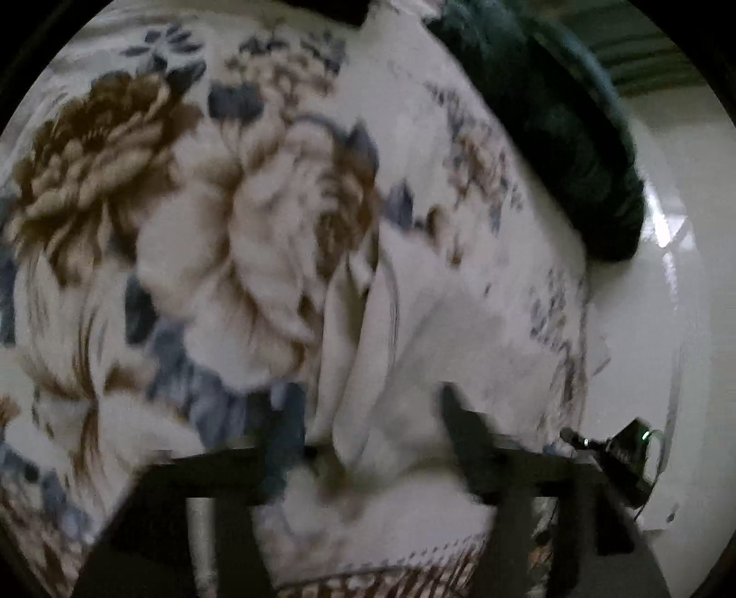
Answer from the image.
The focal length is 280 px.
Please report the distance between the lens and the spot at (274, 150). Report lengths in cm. 16.2 cm
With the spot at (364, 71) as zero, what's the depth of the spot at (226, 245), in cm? -7.1 cm
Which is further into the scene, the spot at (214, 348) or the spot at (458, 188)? the spot at (458, 188)
